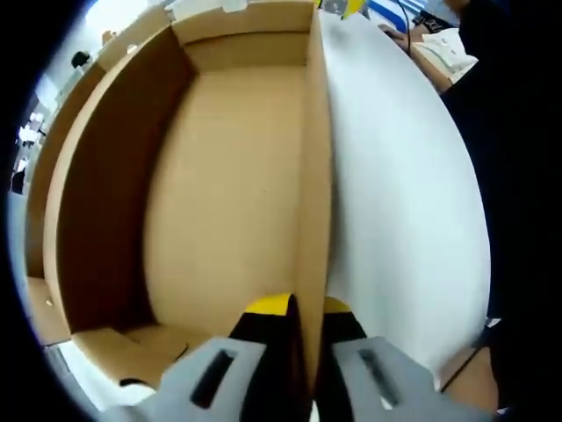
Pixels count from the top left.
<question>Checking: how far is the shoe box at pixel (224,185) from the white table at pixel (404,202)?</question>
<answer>Looks like 153 mm.</answer>
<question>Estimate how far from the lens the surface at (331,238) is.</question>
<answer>It's roughly 135 mm from the lens.</answer>
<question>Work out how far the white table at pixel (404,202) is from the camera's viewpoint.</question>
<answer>Close to 143 mm.</answer>
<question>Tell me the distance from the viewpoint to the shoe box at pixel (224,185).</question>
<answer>Roughly 137 mm.</answer>
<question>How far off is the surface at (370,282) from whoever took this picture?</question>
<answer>Estimated at 129 mm.</answer>
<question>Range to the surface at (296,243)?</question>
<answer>Close to 130 mm.</answer>
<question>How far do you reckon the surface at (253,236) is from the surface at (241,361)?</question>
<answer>Somewhere around 91 mm.</answer>
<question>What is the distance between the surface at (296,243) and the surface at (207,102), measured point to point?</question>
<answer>Looks like 162 mm.</answer>
